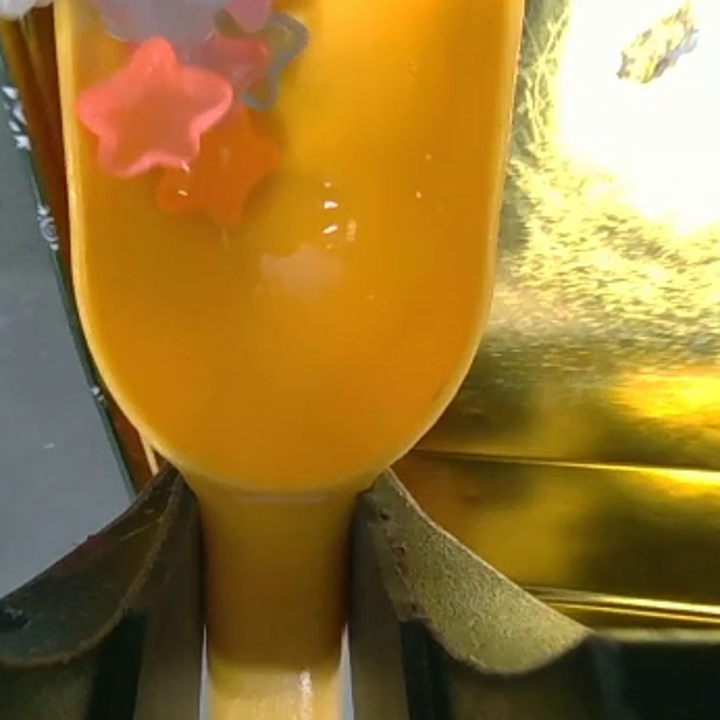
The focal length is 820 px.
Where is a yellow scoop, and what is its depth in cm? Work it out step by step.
Location: (284, 350)
Endpoints: (85, 331), (476, 345)
Span in pixels = sqrt((476 - 85)^2 + (345 - 331)^2) = 391 px
Physical span: about 4.9 cm
Depth = focal length * physical span / span in pixels = 820 * 4.9 / 391 = 10.3 cm
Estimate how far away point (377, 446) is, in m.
0.103
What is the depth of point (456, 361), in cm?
10.4
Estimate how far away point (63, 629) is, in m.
0.071
